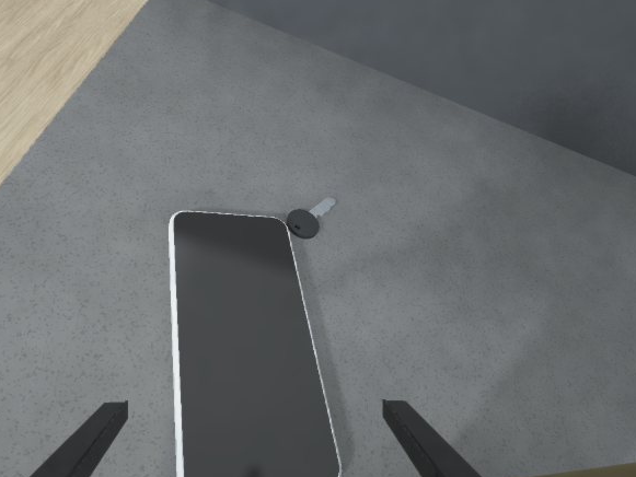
The forward distance from the fingertips along the gripper's pointing direction to the phone is 7.1 centimetres.
The planar move that aligns the end effector with the key is 3.5 centimetres to the right and 5.9 centimetres up.
To point right at the spot at pixel 321,13, the image-frame shift for the gripper is up.
In camera coordinates, the spot at pixel 15,198 has a depth of 22.0 centimetres.
The separation between the fingertips and the spot at pixel 184,301 measures 9.3 centimetres.
